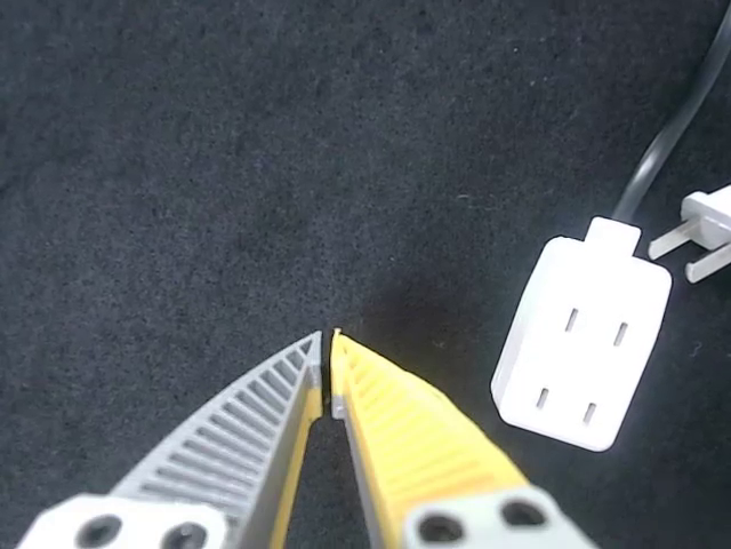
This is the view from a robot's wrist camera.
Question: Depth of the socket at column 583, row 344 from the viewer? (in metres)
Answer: Depth: 0.125 m.

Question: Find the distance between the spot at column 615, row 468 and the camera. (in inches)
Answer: 5.9 in from the camera.

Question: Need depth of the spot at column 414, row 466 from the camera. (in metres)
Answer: The camera is 0.087 m from the spot at column 414, row 466.

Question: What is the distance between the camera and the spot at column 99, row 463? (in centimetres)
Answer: Maybe 15.5 cm.

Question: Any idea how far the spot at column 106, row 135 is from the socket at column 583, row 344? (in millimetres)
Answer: Approximately 136 mm.

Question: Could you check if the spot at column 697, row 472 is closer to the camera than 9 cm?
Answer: no

